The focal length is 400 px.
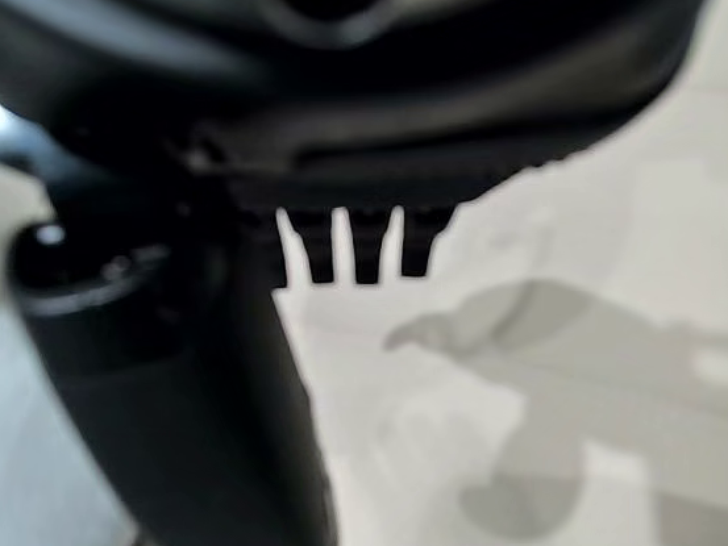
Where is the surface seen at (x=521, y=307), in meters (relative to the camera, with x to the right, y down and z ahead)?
(0.105, 0.023, 0.265)

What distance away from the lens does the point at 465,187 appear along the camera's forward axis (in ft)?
0.233

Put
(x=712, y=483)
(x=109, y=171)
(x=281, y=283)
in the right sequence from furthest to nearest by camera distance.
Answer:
(x=712, y=483)
(x=281, y=283)
(x=109, y=171)

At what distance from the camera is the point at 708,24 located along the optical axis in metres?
0.253

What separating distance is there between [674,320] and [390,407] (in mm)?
189

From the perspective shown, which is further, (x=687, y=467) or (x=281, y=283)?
(x=687, y=467)

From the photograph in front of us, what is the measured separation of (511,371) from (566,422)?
42 mm

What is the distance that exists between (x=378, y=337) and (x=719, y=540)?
227mm

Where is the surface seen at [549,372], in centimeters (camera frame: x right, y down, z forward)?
(11.5, 6.2, 24.5)

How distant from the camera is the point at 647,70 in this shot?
0.053 meters

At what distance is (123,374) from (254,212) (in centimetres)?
3.5

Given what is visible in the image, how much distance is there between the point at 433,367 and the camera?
0.953 feet

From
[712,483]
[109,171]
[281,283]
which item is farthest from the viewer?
[712,483]

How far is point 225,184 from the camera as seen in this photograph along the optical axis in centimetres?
6.2

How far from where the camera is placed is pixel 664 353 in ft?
0.712

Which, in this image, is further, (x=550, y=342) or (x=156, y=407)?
(x=550, y=342)

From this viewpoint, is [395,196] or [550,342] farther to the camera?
[550,342]

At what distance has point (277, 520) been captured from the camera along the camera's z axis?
0.088 m

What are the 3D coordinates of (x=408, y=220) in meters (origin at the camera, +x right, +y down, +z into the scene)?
(0.014, -0.017, 0.128)

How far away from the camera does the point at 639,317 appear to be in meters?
0.227

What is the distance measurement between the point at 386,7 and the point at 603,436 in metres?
0.249

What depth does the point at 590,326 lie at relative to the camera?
23.9 centimetres
